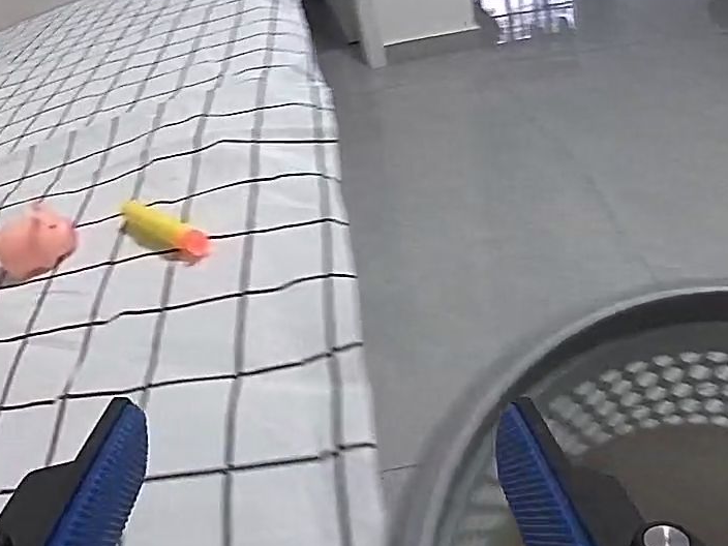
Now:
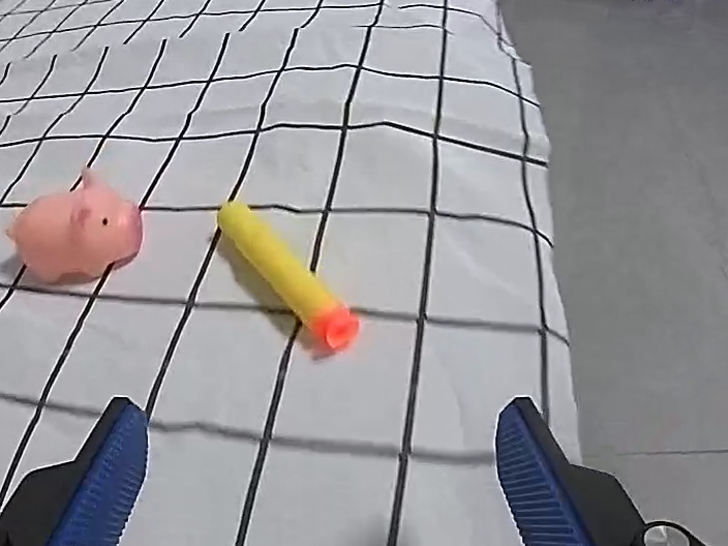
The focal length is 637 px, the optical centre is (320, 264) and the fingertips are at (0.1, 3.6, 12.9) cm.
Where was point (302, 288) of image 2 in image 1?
[179, 234]
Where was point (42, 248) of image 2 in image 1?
[13, 253]
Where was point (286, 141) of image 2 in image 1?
[162, 167]
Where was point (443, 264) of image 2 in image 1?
[263, 204]
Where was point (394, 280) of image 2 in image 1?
[233, 218]
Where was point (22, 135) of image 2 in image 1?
out of view
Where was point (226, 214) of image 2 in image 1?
[129, 210]
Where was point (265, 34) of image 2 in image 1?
[142, 112]
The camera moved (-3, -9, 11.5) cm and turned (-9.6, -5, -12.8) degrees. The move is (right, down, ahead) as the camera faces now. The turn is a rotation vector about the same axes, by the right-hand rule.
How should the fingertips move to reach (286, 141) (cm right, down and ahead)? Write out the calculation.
Same point in image 1: (162, 167)
Lens distortion: small
With the camera's turn undone = (162, 167) rotated by (9.6, 5, 12.8) degrees = (252, 29)
Disparity in y = 29 - 141 = -112 px
Pixels from centre = 29 - 264 = -235 px
Depth = (focal length * move down - pixels from centre * move ahead) / disparity = (637 * (-9) - (-235) * 11.5) / (-112) = (-5733 - (-2702.5)) / (-112) = -3030.5 / (-112) = 27.1 cm
Right of the camera = (x - centre x) * depth / focal length = (286 - 320) * 27.1 / 637 = -1.4 cm
Down from the camera = (y - centre y) * depth / focal length = (141 - 264) * 27.1 / 637 = -5.2 cm
Offset = (right, down, depth) - fingertips = (-1.4, -5.2, 27.1) - (0.1, 3.6, 12.9) = (-1.5, -8.8, 14.2) cm
Between the fingers? no
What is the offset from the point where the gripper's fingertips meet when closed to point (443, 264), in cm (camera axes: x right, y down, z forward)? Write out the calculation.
Same point in image 1: (263, 204)
Lens distortion: small
With the camera's turn undone = (263, 204) rotated by (9.6, 5, 12.8) degrees = (345, 89)
Disparity in y = 89 - 264 = -175 px
Pixels from centre = 89 - 264 = -175 px
Depth = (focal length * move down - pixels from centre * move ahead) / disparity = (637 * (-9) - (-175) * 11.5) / (-175) = (-5733 - (-2012.5)) / (-175) = -3720.5 / (-175) = 21.3 cm
Right of the camera = (x - centre x) * depth / focal length = (443 - 320) * 21.3 / 637 = 4.1 cm
Down from the camera = (y - centre y) * depth / focal length = (264 - 264) * 21.3 / 637 = 0.0 cm
Offset = (right, down, depth) - fingertips = (4.1, 0.0, 21.3) - (0.1, 3.6, 12.9) = (4.0, -3.6, 8.4) cm
Between the fingers? no
